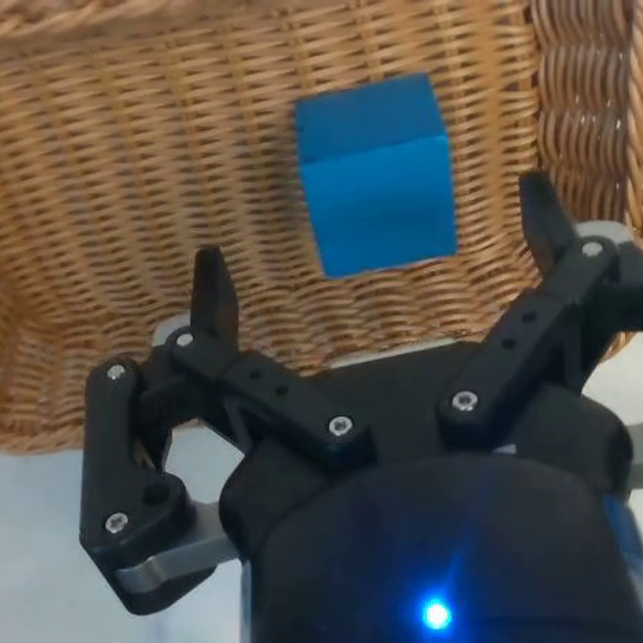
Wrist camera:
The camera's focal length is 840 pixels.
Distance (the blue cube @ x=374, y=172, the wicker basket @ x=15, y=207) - 0.157 metres
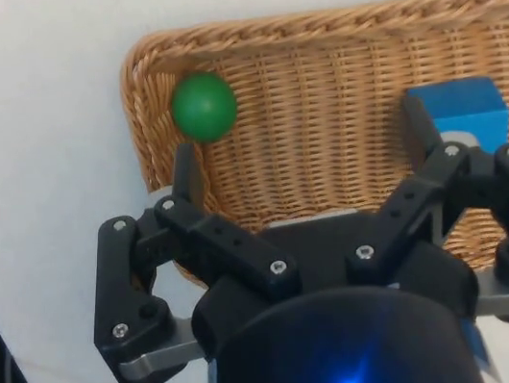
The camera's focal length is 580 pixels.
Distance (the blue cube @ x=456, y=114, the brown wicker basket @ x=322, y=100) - 0.090 metres
